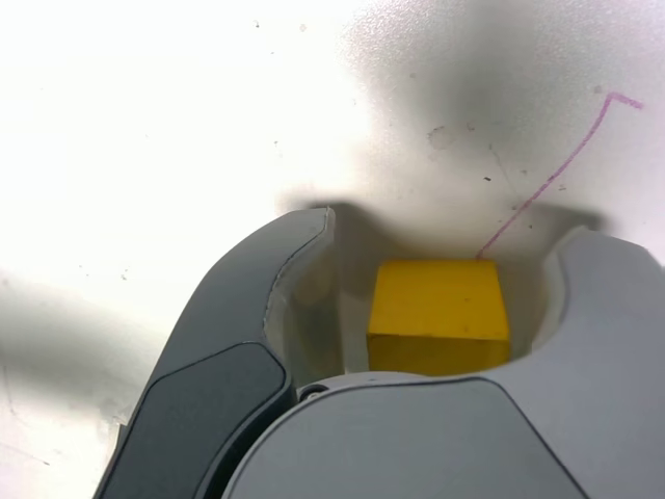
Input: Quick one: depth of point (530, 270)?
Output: 14.1 cm or so.
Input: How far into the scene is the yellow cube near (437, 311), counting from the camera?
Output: About 12.1 cm from the camera.
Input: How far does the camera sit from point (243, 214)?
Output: Roughly 15.4 cm.
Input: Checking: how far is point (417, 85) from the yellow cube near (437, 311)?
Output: 6.7 cm or so.
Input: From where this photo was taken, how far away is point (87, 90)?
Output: Its depth is about 14.0 cm.
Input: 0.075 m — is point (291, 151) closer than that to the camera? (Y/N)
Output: N
